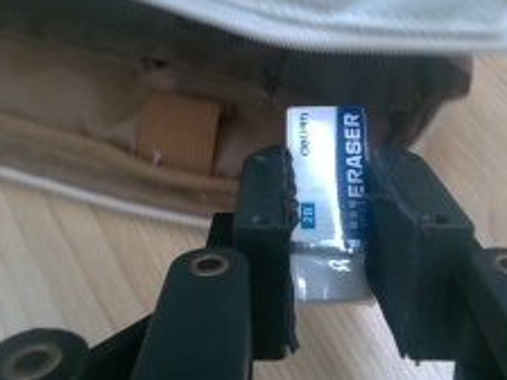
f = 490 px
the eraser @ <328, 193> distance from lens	8.8 centimeters
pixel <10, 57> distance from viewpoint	17.8 centimeters
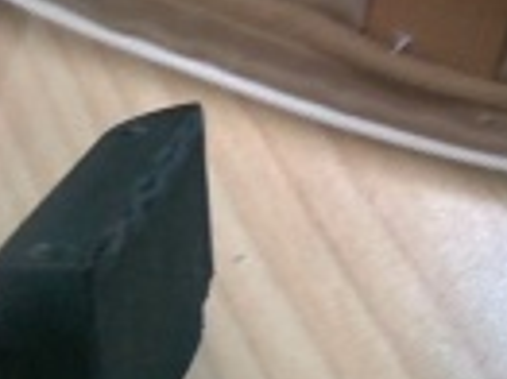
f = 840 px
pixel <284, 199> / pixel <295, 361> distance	2.9 centimeters
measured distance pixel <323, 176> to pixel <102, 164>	7.2 centimeters
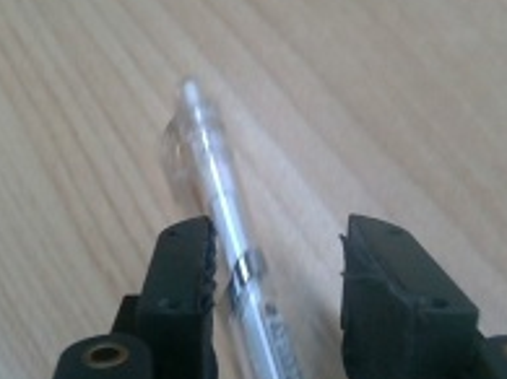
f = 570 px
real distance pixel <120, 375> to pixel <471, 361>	4.2 centimeters
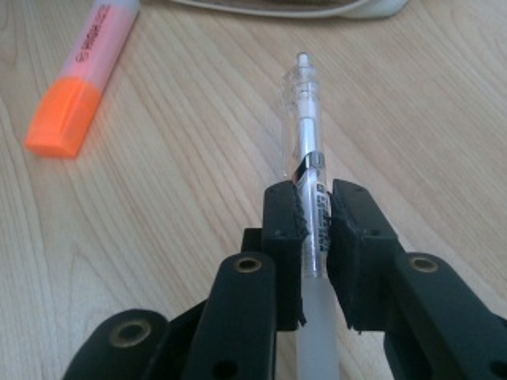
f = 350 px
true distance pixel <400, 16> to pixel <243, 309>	19.7 centimeters
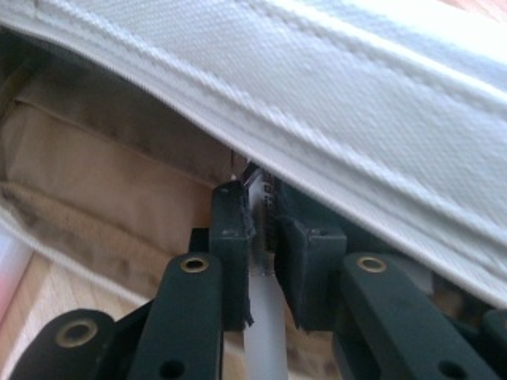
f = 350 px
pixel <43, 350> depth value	4.8 centimeters
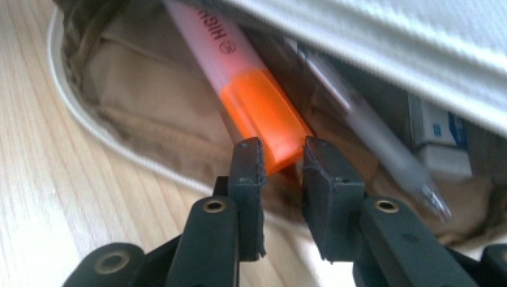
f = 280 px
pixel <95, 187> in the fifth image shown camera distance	12.9 centimeters
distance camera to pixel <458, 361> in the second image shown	13.9 centimeters
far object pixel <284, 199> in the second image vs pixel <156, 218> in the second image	pixel <284, 199> in the second image
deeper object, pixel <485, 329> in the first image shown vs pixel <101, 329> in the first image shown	pixel <101, 329> in the first image shown
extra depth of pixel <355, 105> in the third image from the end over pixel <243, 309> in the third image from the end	11.0 centimeters
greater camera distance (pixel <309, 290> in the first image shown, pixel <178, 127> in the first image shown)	pixel <178, 127> in the first image shown
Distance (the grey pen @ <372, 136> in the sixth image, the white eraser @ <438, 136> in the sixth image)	2.7 centimeters
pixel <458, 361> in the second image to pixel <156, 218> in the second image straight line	7.5 centimeters
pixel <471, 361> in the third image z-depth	6.9 centimeters
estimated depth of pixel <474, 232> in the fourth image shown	13.0 centimeters
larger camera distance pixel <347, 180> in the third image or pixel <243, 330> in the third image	pixel <347, 180> in the third image
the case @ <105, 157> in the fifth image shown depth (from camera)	13.4 centimeters
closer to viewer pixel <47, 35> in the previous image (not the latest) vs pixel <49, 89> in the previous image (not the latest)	pixel <47, 35> in the previous image (not the latest)
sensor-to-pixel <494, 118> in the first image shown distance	15.8 centimeters
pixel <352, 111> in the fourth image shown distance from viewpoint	16.5 centimeters
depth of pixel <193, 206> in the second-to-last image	12.9 centimeters
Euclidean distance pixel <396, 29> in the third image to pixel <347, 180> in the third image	5.0 centimeters
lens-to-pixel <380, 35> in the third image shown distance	16.1 centimeters
